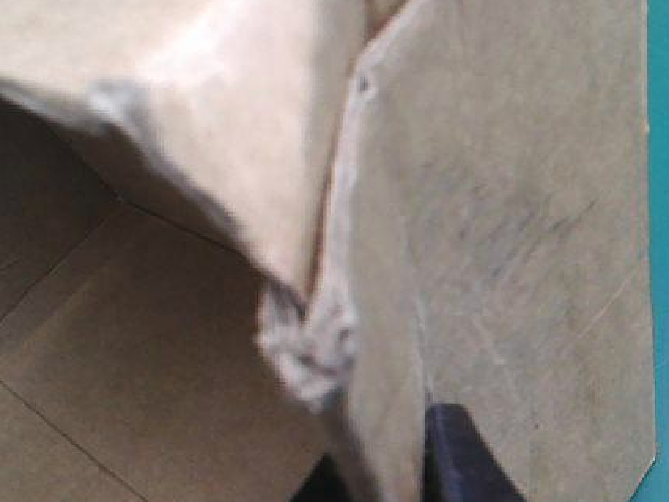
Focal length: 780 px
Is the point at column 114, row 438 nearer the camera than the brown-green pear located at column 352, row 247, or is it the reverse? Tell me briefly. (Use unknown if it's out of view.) unknown
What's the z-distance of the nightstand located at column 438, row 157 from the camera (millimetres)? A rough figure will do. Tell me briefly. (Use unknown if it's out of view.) unknown
